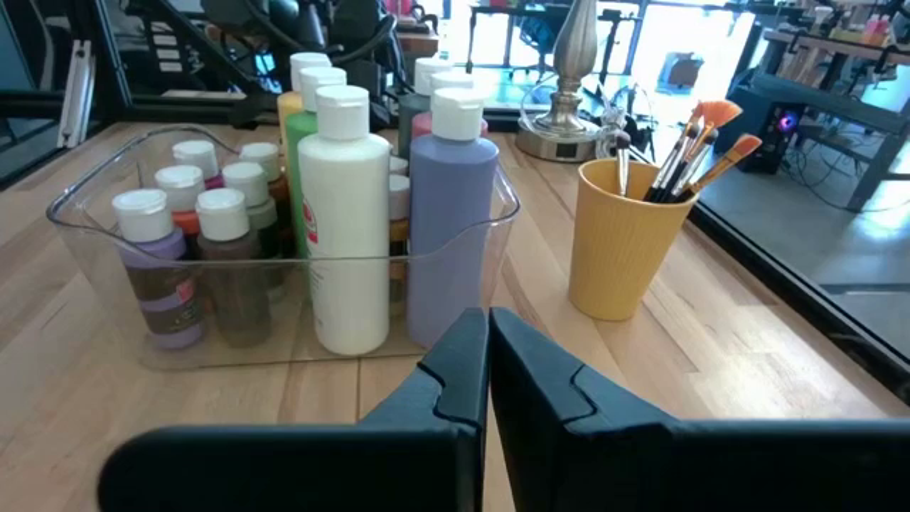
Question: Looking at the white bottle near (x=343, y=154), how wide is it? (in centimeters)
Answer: 4.5 centimeters

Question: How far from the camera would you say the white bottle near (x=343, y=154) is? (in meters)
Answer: 0.229 meters

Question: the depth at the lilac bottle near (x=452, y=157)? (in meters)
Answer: 0.242 meters

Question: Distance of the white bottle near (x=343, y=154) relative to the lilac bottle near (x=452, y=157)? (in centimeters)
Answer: 5.6 centimeters

